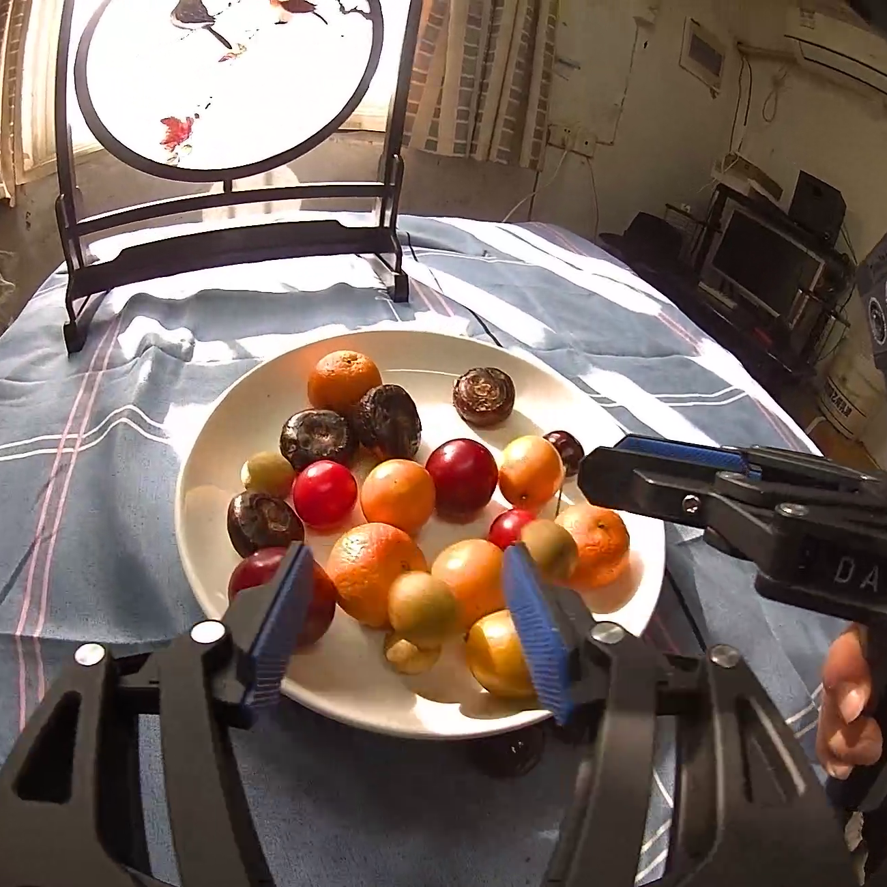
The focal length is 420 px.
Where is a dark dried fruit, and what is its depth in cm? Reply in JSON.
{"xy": [485, 389], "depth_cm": 26.5}
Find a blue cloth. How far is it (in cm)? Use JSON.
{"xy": [91, 559], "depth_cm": 16.9}
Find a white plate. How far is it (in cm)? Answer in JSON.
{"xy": [344, 679], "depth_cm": 14.7}
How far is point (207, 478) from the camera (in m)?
0.19
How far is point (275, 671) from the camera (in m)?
0.08
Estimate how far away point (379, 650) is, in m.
0.16
